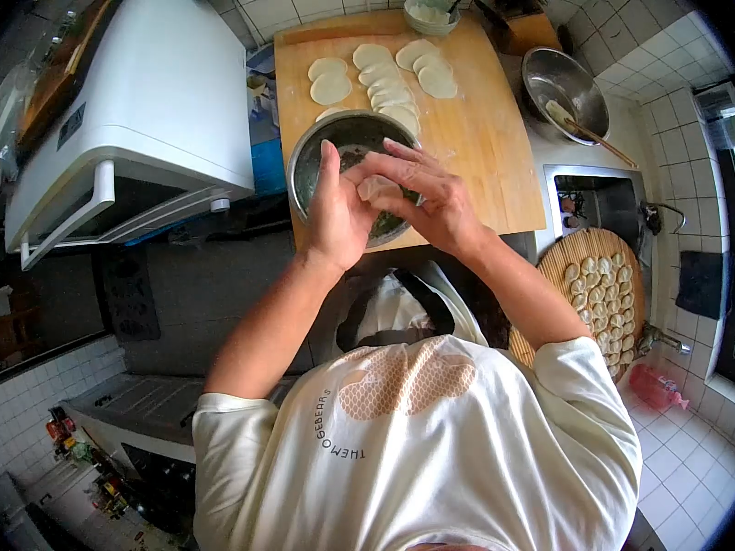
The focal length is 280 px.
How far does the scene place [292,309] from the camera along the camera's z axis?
262 millimetres

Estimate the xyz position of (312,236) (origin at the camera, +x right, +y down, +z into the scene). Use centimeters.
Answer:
(-4.8, -3.4, 24.3)

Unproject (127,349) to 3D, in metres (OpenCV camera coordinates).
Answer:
(-1.939, 0.585, 1.607)

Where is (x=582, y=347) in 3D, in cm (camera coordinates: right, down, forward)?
(25.6, 8.2, 25.6)

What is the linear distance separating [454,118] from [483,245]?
329 millimetres

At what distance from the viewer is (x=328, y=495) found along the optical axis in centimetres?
16.7

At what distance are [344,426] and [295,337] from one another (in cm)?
10.9

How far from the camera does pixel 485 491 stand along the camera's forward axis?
0.151 m

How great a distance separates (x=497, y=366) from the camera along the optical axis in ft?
0.824

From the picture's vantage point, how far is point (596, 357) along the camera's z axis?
0.242 meters

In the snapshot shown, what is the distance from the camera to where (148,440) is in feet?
2.682

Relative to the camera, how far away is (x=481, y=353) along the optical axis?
0.270 meters

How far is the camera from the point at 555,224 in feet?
1.818

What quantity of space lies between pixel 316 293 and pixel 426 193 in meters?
0.141

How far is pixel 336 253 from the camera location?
10.25 inches

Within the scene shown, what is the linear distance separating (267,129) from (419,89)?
0.319 m

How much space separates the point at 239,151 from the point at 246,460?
18.07 inches

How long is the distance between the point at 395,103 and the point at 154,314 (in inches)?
78.94
